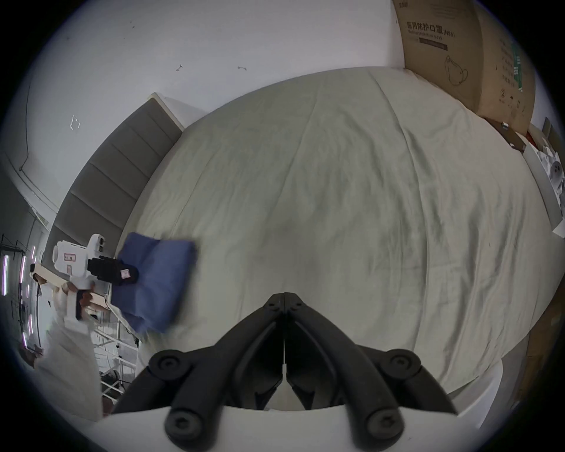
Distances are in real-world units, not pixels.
What distance separates point (377,152) from point (212,192)?
Answer: approx. 351mm
Tell me the distance from the viewpoint to point (414,240).
Answer: approx. 169mm
Guess how far point (281,298) is from the lens.
Answer: approx. 99mm
Depth comparison between point (170,177) and point (317,146): which is farther?
Answer: point (170,177)
Point (377,152) closer than point (212,192)?
Answer: yes
